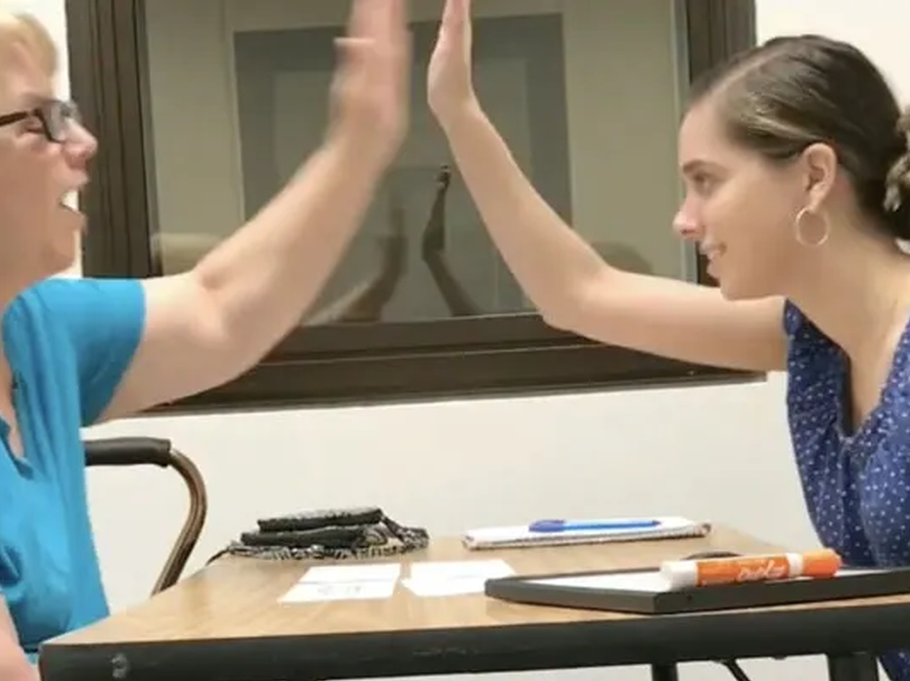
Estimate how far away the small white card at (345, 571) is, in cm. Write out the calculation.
Opposite edges: (303, 574), (401, 571)
Physical span across the view: about 7.6 cm
Span in pixels = sqrt((401 - 303)^2 + (574 - 571)^2) = 98 px
Focal length: about 2000 px
Depth = focal length * physical span / span in pixels = 2000 * 7.6 / 98 = 155.1 cm
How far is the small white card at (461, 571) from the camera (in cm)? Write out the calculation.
Opposite edges: (408, 572), (513, 569)
Physical span across the view: about 8.2 cm
Span in pixels = sqrt((513 - 408)^2 + (572 - 569)^2) = 105 px
Depth = focal length * physical span / span in pixels = 2000 * 8.2 / 105 = 156.2 cm
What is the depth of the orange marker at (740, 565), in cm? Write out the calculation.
Opposite edges: (661, 574), (842, 562)
Physical span across the view: about 10.5 cm
Span in pixels = sqrt((842 - 661)^2 + (574 - 562)^2) = 181 px
Depth = focal length * physical span / span in pixels = 2000 * 10.5 / 181 = 116.0 cm
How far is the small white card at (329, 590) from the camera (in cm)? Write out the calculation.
Opposite edges: (284, 593), (394, 590)
Physical span across the view: about 7.6 cm
Span in pixels = sqrt((394 - 284)^2 + (593 - 590)^2) = 110 px
Depth = focal length * physical span / span in pixels = 2000 * 7.6 / 110 = 138.2 cm
